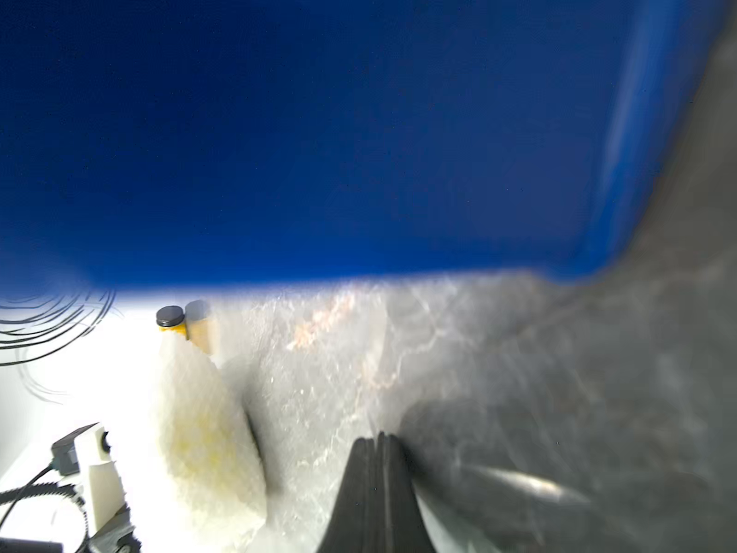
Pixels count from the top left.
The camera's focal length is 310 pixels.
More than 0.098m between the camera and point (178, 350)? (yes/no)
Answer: yes
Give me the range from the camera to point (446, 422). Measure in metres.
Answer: 0.071m
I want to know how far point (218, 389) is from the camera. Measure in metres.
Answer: 0.234m
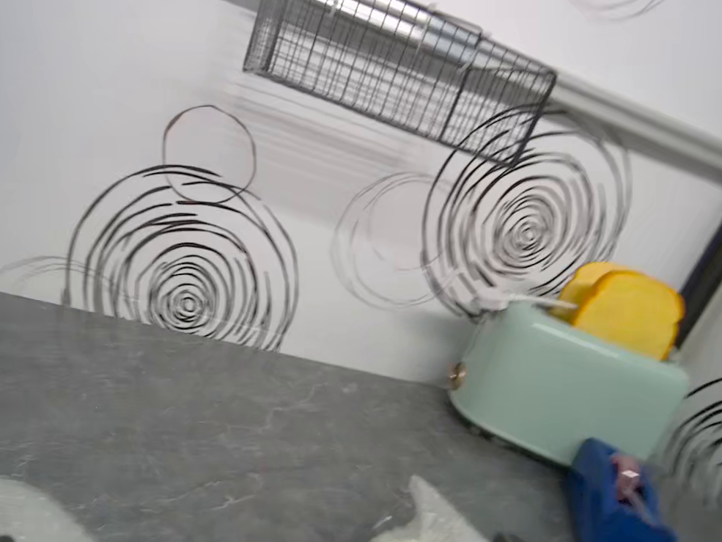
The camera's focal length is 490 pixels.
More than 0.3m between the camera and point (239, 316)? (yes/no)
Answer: yes
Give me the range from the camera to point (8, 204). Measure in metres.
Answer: 0.499m
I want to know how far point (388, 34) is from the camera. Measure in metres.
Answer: 0.558m
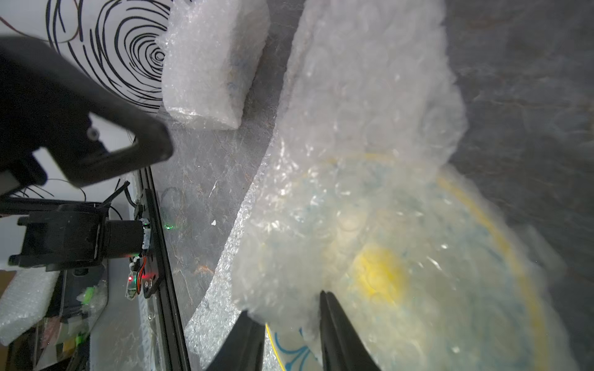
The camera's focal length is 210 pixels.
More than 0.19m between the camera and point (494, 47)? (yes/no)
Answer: no
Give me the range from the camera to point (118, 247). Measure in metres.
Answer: 0.352m
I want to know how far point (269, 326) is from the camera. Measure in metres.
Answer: 0.083m
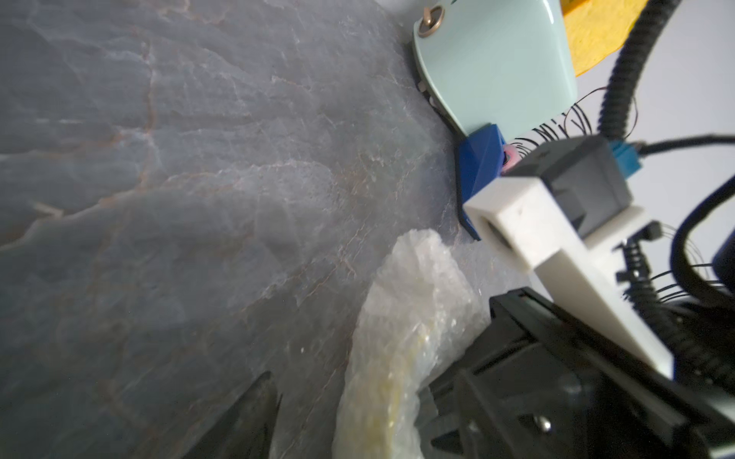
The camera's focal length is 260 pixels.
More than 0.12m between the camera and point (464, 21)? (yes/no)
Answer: yes
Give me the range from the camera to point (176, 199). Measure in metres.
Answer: 0.103m
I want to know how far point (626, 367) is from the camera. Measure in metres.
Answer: 0.096m
